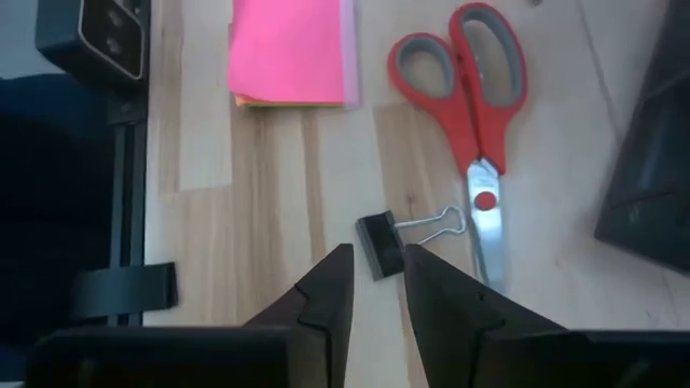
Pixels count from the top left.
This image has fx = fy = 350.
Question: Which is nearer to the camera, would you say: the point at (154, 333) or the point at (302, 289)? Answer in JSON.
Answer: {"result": "point at (154, 333)"}

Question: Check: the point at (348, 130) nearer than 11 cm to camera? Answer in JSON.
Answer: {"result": false}

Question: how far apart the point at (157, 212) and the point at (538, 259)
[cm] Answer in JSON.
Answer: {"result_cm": 21.5}

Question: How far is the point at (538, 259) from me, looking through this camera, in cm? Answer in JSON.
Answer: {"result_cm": 18.1}

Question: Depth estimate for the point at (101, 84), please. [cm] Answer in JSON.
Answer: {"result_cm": 20.5}

